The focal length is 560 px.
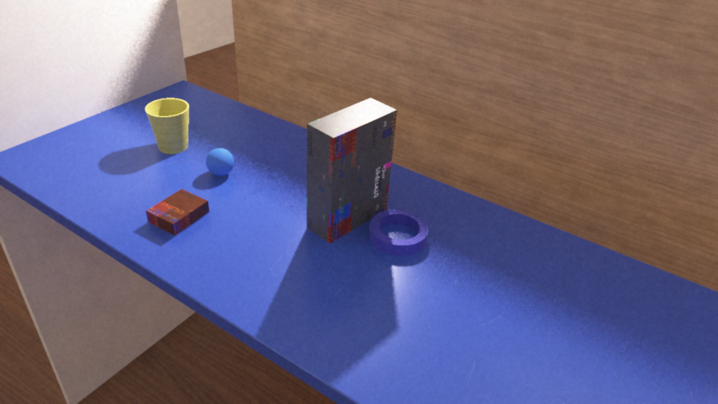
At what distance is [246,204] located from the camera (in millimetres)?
1081

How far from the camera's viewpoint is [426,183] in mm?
1179

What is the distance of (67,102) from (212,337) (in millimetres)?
927

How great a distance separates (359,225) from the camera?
3.427ft

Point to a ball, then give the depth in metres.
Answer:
[219, 162], 1.120 metres

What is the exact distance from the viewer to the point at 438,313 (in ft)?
2.88

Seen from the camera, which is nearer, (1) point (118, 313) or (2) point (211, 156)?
(2) point (211, 156)

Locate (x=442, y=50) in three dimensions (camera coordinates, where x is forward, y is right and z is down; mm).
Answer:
(1286, 193, -350)

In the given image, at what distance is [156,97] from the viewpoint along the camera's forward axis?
1434 millimetres

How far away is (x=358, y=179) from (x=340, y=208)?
0.06 metres

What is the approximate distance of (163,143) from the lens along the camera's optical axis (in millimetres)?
1198

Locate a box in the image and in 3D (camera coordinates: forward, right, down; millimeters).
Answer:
(177,212), at (1006, -328, 18)

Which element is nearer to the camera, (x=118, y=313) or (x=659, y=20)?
(x=659, y=20)

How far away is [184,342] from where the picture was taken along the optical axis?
1850 mm

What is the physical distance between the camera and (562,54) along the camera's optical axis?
113.7 centimetres

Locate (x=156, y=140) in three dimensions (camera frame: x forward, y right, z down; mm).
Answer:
(1206, -437, -132)

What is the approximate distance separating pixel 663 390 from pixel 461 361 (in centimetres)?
28.3

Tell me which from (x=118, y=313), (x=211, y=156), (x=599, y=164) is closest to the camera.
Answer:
(x=211, y=156)

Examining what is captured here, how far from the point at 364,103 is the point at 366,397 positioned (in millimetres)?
492

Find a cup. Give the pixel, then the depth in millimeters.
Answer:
(169, 127), 1167 millimeters
